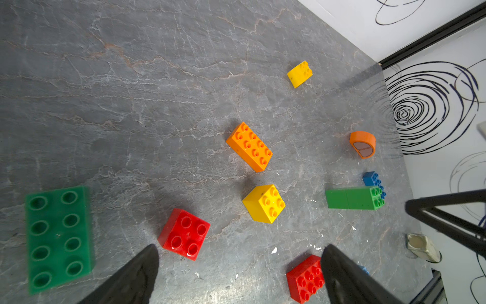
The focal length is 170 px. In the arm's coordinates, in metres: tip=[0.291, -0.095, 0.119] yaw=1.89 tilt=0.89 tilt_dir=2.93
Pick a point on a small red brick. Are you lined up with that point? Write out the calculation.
Small red brick: pixel (183, 234)
Spot straight below the gripper: (200, 232)
Gap right in the picture: about -0.014 m
Gap up in the picture: about -0.001 m
Picture right, in the arm's axes = (cos(yaw), sin(yaw)) = (cos(1.89), sin(1.89)) = (-0.314, 0.949)
Picture up, in the arm's axes = (-sin(yaw), cos(yaw)) = (-0.949, -0.314)
Move = gap right * picture right + gap up * picture up = -0.014 * (-0.314, 0.949) + (-0.001) * (-0.949, -0.314) = (0.005, -0.013) m
New position = tip + move = (0.291, -0.095) + (0.005, -0.013) = (0.296, -0.108) m
Distance to move = sqrt(0.005^2 + (-0.013)^2) = 0.014 m
Lined up (within 0.02 m)? 0.014 < 0.02, so yes
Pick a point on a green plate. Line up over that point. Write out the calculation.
Green plate: pixel (59, 236)
Spot straight below the gripper: (200, 232)
Gap right in the picture: about -0.097 m
Gap up in the picture: about 0.003 m
Picture right, in the arm's axes = (cos(yaw), sin(yaw)) = (cos(1.89), sin(1.89)) = (-0.314, 0.949)
Picture up, in the arm's axes = (-sin(yaw), cos(yaw)) = (-0.949, -0.314)
Move = gap right * picture right + gap up * picture up = -0.097 * (-0.314, 0.949) + 0.003 * (-0.949, -0.314) = (0.028, -0.093) m
New position = tip + move = (0.291, -0.095) + (0.028, -0.093) = (0.319, -0.188) m
Distance to move = sqrt(0.028^2 + (-0.093)^2) = 0.097 m
Lined up already (within 0.02 m)? 0.097 >= 0.02, so no
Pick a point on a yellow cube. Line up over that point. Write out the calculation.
Yellow cube: pixel (264, 203)
Spot straight below the gripper: (200, 232)
Gap right in the picture: about 0.076 m
Gap up in the picture: about 0.023 m
Picture right, in the arm's axes = (cos(yaw), sin(yaw)) = (cos(1.89), sin(1.89)) = (-0.314, 0.949)
Picture up, in the arm's axes = (-sin(yaw), cos(yaw)) = (-0.949, -0.314)
Move = gap right * picture right + gap up * picture up = 0.076 * (-0.314, 0.949) + 0.023 * (-0.949, -0.314) = (-0.046, 0.065) m
New position = tip + move = (0.291, -0.095) + (-0.046, 0.065) = (0.245, -0.030) m
Distance to move = sqrt((-0.046)^2 + 0.065^2) = 0.080 m
Lined up already (within 0.02 m)? 0.080 >= 0.02, so no
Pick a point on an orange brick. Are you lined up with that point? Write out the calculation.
Orange brick: pixel (249, 146)
Spot straight below the gripper: (200, 232)
Gap right in the picture: about 0.069 m
Gap up in the picture: about 0.093 m
Picture right, in the arm's axes = (cos(yaw), sin(yaw)) = (cos(1.89), sin(1.89)) = (-0.314, 0.949)
Picture up, in the arm's axes = (-sin(yaw), cos(yaw)) = (-0.949, -0.314)
Move = gap right * picture right + gap up * picture up = 0.069 * (-0.314, 0.949) + 0.093 * (-0.949, -0.314) = (-0.110, 0.036) m
New position = tip + move = (0.291, -0.095) + (-0.110, 0.036) = (0.181, -0.059) m
Distance to move = sqrt((-0.110)^2 + 0.036^2) = 0.116 m
Lined up (within 0.02 m)? 0.116 >= 0.02, so no
